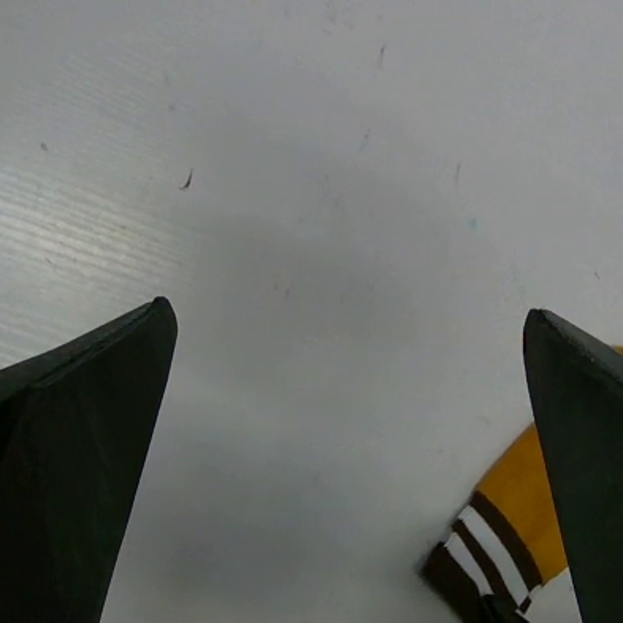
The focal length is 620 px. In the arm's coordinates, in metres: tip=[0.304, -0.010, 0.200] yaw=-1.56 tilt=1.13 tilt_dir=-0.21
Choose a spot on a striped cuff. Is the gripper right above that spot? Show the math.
Striped cuff: at (481, 560)
Where the gripper would land: (208, 344)
Gap right in the image ≈ 0.165 m
Gap up in the image ≈ -0.121 m
Image right, in the arm's axes = (cos(yaw), sin(yaw)) = (cos(-1.56), sin(-1.56)) = (0.011, -1.000)
Image up, in the arm's axes = (-sin(yaw), cos(yaw)) = (1.000, 0.011)
Move = gap right * image right + gap up * image up = 0.165 * (0.011, -1.000) + (-0.121) * (1.000, 0.011) = (-0.119, -0.166) m
Target = tip + move = (0.304, -0.010) + (-0.119, -0.166) = (0.185, -0.176) m
Length of the move = sqrt((-0.119)^2 + (-0.166)^2) = 0.204 m
Lined up (within 0.02 m)? 0.204 >= 0.02, so no
